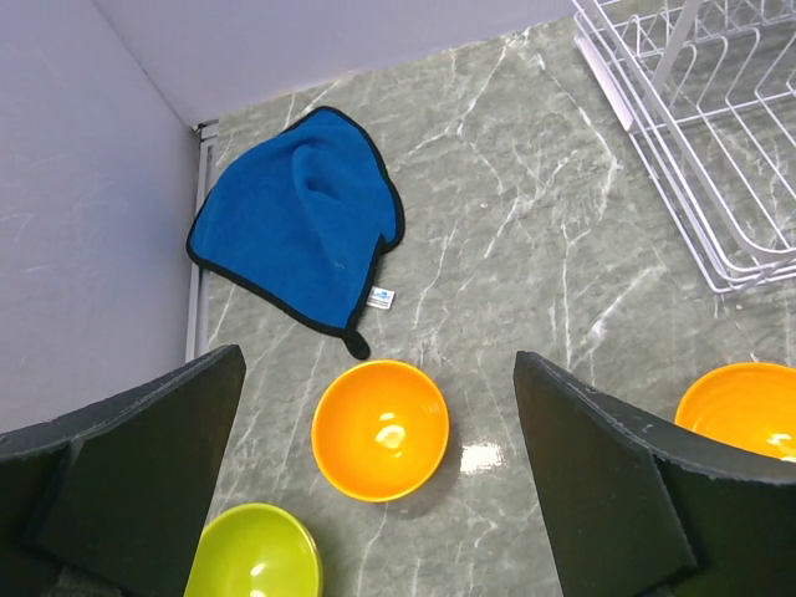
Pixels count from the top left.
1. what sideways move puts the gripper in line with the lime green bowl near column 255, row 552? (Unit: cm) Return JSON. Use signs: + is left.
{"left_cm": 10.9}
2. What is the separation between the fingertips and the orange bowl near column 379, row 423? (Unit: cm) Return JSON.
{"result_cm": 29.1}
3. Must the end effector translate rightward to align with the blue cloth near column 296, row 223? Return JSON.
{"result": false}
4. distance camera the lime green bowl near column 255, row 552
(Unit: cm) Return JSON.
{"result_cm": 39.4}
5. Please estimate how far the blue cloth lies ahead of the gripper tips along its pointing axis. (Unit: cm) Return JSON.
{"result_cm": 34.8}
